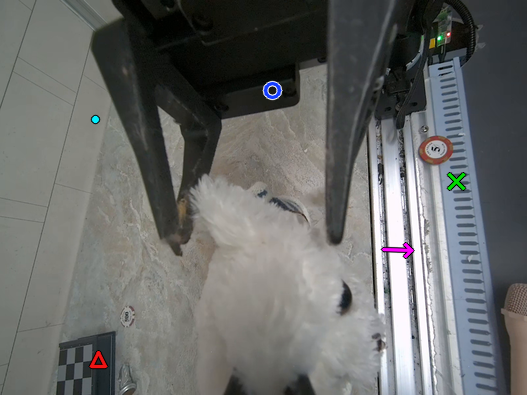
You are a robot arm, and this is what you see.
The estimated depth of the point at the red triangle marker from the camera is 43.4 cm.
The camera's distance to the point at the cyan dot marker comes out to 68.8 cm.
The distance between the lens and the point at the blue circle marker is 11.8 cm.
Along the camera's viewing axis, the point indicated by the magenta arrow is 30.4 cm out.
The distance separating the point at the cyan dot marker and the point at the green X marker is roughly 88.8 cm.
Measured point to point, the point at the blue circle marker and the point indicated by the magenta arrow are 30.4 cm apart.
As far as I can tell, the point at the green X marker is 30.3 cm from the camera.
